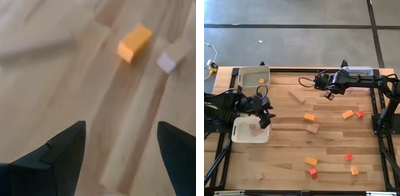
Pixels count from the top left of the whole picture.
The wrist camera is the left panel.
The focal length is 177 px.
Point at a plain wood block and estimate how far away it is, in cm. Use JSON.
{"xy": [176, 53], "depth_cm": 29.7}
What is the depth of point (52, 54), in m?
0.292
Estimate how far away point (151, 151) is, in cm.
25.9
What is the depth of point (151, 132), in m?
0.270
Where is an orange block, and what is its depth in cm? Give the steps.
Pixel: (134, 43)
Edge pixels: (120, 57), (146, 27)
Apparent span = √((146 - 120)² + (57 - 27)²) = 40 px
True span ≈ 6.8 cm
Distance from the camera = focal length · true span / apparent span = 177 · 6.8 / 40 = 30.1 cm
